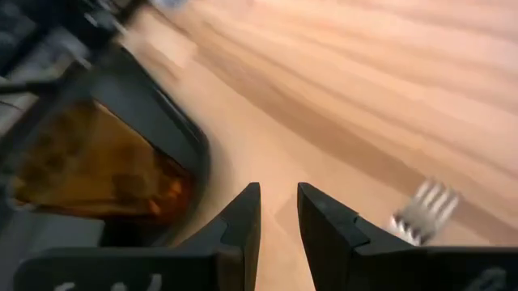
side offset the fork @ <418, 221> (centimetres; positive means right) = 9
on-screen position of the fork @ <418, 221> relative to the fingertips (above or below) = below
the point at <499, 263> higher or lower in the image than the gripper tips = lower
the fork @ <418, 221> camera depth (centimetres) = 16
